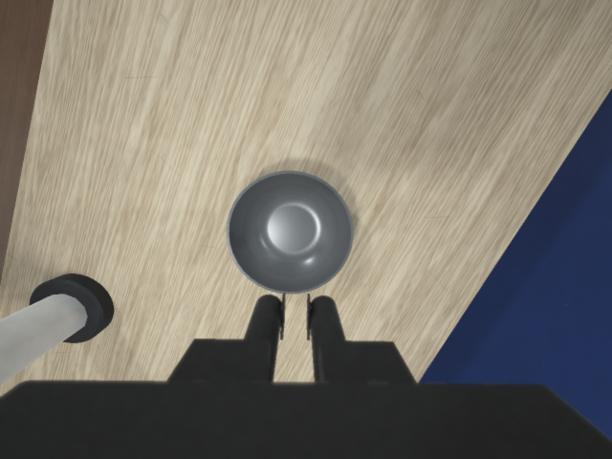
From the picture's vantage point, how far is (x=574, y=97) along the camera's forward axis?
0.880 ft

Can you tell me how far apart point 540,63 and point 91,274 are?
59.1cm

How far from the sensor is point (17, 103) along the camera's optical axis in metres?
0.971

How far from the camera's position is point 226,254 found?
30.1 cm

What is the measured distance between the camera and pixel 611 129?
467mm

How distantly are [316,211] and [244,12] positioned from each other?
8.71 inches

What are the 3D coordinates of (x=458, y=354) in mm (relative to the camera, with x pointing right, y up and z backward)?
(374, -306, -576)

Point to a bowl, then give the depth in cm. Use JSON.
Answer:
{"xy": [290, 232], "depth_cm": 29.2}

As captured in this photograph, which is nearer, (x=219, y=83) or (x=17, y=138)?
(x=219, y=83)

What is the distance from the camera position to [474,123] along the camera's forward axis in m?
0.272

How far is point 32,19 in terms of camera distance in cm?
90.8

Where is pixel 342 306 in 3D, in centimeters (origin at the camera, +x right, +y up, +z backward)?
(5.0, -10.5, -32.1)

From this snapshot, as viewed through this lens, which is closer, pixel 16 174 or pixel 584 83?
pixel 584 83

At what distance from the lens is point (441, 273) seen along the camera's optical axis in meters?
0.313

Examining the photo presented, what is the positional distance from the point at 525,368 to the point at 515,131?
1.448 ft

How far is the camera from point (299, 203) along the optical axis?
284 millimetres

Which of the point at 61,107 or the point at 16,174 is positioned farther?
the point at 16,174

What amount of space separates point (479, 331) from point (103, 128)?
78.0cm
